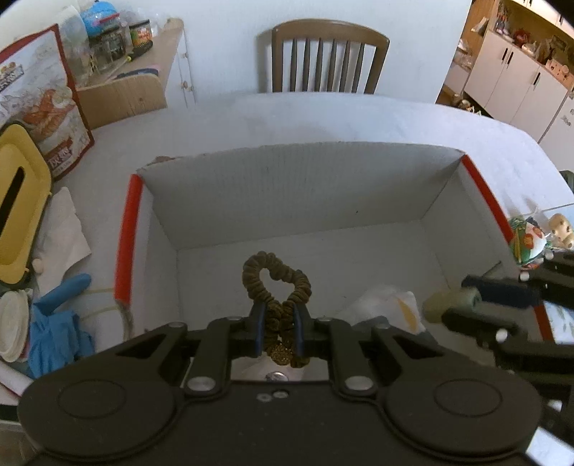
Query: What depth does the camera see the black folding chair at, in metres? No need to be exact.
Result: I don't see the black folding chair anywhere in the frame.
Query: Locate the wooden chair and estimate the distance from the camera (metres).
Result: (328, 57), 0.83 m
